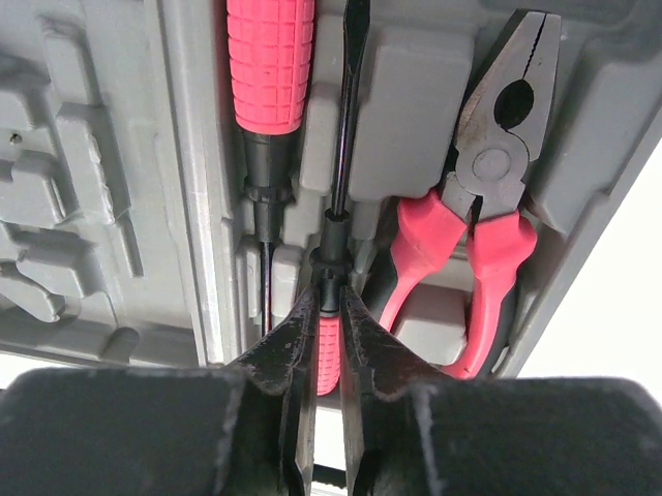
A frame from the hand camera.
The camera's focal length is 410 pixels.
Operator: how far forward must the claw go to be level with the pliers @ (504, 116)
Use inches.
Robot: Roughly 0.6 in ahead of the tips.
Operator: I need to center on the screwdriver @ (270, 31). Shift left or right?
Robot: For the screwdriver @ (270, 31), it's left.
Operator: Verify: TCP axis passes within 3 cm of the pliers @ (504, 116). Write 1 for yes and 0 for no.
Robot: 0
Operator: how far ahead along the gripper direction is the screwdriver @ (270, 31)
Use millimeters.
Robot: Still 22 mm.
